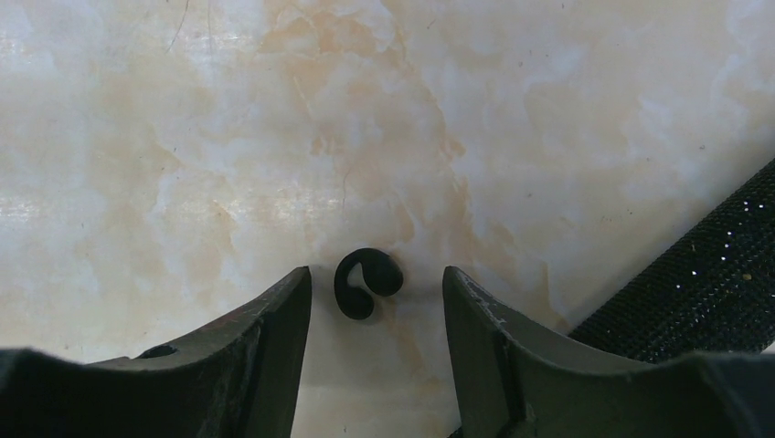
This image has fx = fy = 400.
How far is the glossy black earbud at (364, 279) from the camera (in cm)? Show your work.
Real size: about 2.6 cm
Opposite edges: (337, 303), (390, 257)
Size in the image = sqrt((390 - 337)^2 + (303 - 257)^2) = 70 px
Distance from the camera = focal length * real size / size in the image = 400 * 2.6 / 70 = 14.9 cm
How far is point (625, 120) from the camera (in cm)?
15.5
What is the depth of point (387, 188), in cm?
15.3
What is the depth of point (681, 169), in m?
0.156
